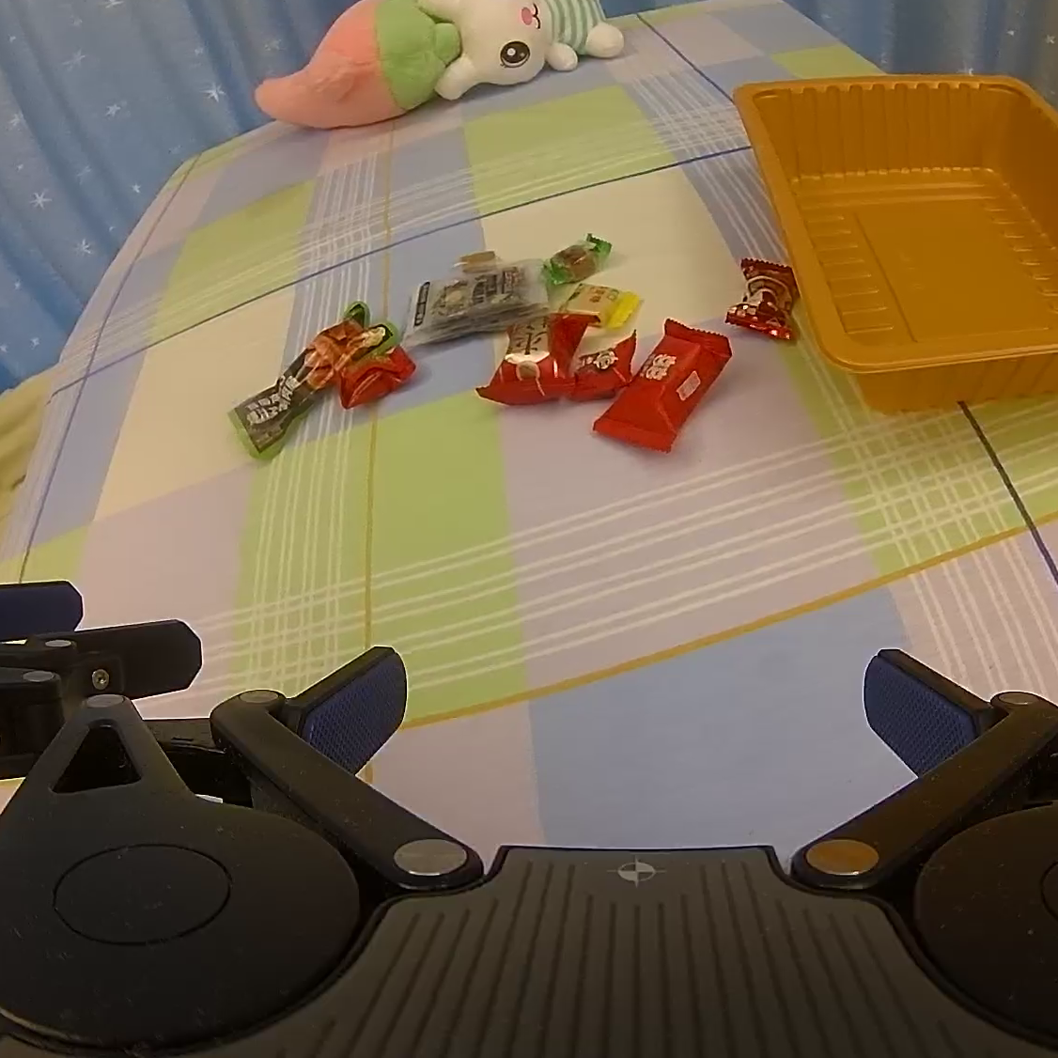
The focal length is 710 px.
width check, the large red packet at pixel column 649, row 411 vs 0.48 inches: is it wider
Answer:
yes
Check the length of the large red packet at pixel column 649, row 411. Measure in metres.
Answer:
0.063 metres
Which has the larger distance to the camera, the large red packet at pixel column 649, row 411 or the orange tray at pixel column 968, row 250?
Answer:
the orange tray
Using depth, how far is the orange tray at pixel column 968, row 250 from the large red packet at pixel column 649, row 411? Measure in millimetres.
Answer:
233 millimetres
